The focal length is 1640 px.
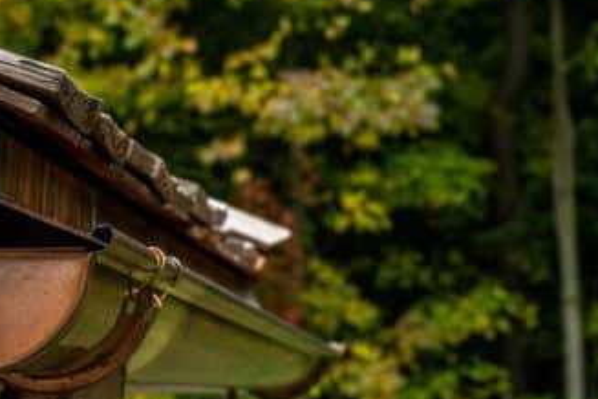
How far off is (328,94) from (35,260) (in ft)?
36.0

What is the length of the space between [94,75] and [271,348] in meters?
9.60

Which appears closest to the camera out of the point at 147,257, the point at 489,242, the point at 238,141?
the point at 147,257

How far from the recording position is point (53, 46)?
44.0 feet

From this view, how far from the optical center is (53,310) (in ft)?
5.83

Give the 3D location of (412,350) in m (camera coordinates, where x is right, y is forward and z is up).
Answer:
(0.97, 14.03, -1.29)

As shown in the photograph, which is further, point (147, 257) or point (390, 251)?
point (390, 251)

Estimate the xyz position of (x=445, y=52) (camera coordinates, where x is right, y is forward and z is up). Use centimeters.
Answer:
(138, 1567, 139)

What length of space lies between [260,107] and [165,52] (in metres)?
0.91

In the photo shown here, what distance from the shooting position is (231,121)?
13723 millimetres

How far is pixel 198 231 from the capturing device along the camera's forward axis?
3.12 metres

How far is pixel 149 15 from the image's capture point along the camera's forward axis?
494 inches

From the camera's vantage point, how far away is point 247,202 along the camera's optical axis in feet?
43.2

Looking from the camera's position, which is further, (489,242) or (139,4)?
(489,242)

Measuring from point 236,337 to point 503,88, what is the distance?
1288 centimetres

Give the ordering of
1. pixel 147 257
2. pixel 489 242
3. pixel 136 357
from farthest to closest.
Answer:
1. pixel 489 242
2. pixel 136 357
3. pixel 147 257

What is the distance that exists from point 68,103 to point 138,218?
76 cm

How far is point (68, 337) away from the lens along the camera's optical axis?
1.87 meters

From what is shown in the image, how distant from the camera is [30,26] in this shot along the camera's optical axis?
12.8 metres

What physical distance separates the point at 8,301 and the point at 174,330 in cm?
76

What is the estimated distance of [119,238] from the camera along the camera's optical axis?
187 centimetres

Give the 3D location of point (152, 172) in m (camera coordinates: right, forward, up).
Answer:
(-0.22, 2.43, 0.04)

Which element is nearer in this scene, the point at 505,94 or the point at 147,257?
the point at 147,257
